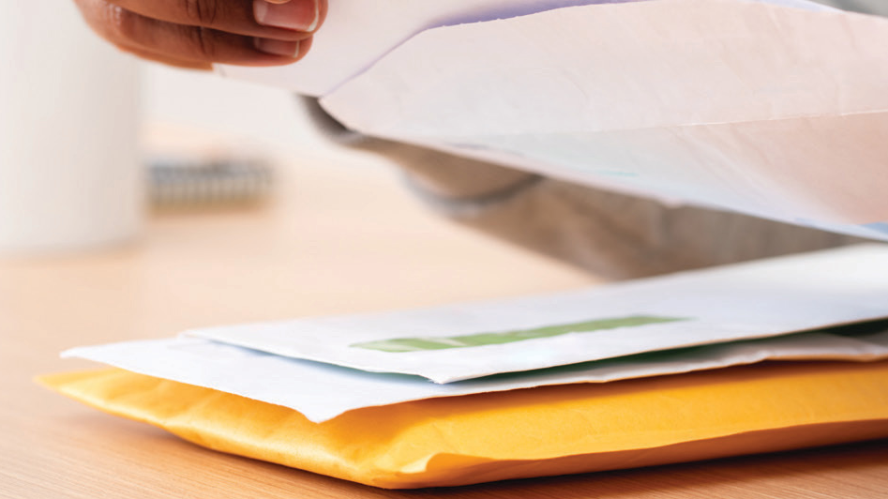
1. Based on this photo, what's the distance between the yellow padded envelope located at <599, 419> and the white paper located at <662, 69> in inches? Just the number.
3.2
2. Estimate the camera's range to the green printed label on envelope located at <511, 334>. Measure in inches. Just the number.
19.4
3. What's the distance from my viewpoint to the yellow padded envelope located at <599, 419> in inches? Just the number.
17.7
